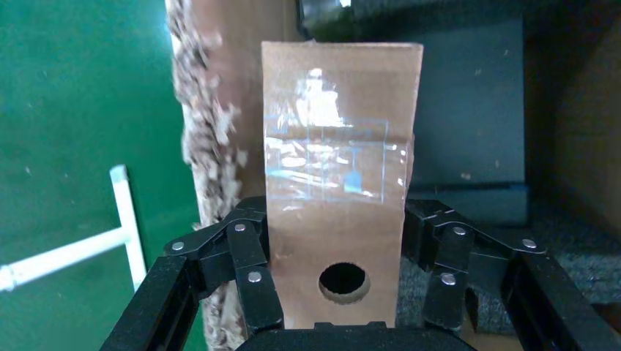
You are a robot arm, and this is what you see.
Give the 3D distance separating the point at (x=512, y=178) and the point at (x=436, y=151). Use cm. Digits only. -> 8.6
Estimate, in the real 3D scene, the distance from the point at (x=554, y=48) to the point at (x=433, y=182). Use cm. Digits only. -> 19.2
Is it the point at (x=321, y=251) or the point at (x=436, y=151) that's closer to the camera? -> point at (x=321, y=251)
